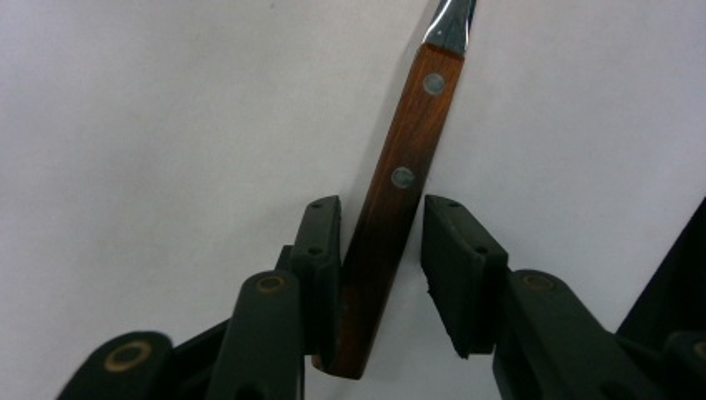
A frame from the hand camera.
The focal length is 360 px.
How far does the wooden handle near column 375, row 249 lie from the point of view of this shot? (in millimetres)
95 millimetres
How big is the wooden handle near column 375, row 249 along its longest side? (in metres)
0.092 metres
